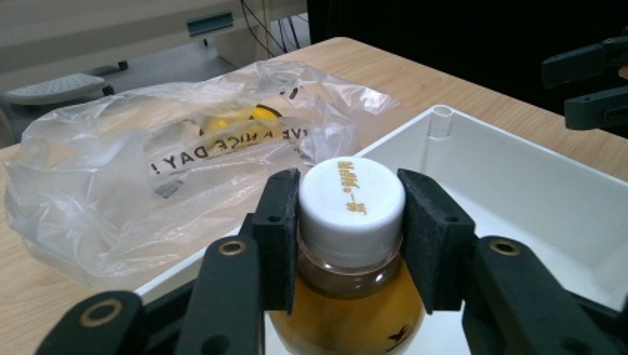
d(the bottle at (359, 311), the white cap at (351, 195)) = 2.9 cm
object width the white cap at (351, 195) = 2.5 cm
